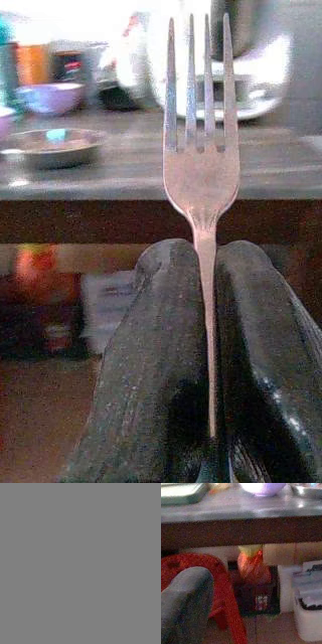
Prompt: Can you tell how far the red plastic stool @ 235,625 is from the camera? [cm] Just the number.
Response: 80.9

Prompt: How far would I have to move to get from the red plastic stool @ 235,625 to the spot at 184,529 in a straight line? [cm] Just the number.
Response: 44.1

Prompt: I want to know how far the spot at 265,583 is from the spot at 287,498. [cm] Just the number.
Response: 63.1

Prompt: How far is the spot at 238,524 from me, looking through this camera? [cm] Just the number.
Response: 47.8

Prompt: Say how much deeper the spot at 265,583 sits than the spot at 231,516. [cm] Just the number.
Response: 64.8

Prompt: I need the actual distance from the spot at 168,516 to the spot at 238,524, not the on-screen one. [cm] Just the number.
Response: 14.1

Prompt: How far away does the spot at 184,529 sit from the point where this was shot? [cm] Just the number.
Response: 48.6

